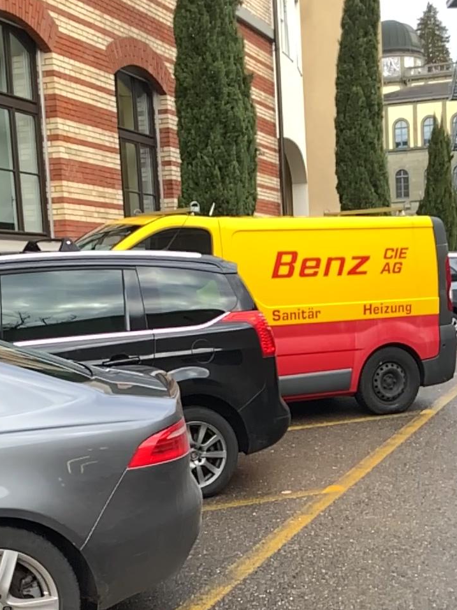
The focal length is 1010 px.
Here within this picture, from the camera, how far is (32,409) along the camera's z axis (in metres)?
4.09

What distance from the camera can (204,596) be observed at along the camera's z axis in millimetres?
4581

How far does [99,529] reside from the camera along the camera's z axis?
3851mm

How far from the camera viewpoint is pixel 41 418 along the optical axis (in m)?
3.96
